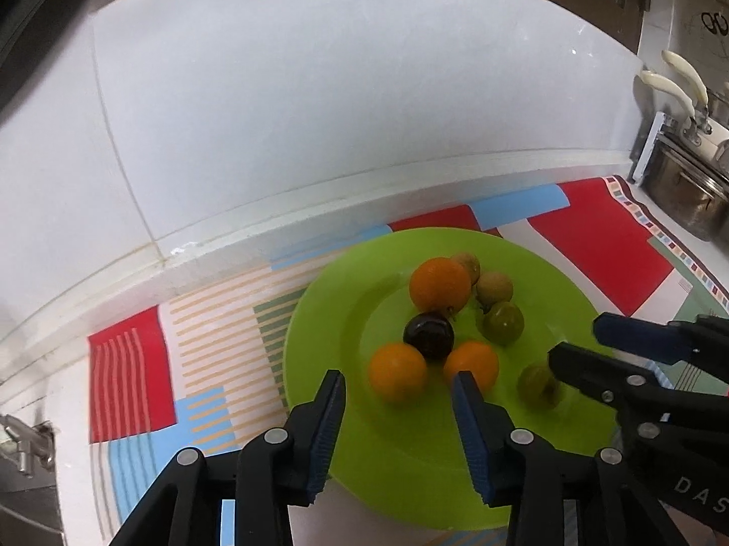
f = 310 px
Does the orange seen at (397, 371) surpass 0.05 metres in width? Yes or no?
no
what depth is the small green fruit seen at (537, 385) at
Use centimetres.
16 centimetres
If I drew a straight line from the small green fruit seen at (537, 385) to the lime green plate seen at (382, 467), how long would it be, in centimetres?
10 centimetres
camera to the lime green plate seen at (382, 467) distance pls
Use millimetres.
139 millimetres
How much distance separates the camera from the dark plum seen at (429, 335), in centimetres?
18 centimetres
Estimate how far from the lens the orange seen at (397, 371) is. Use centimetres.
16 centimetres
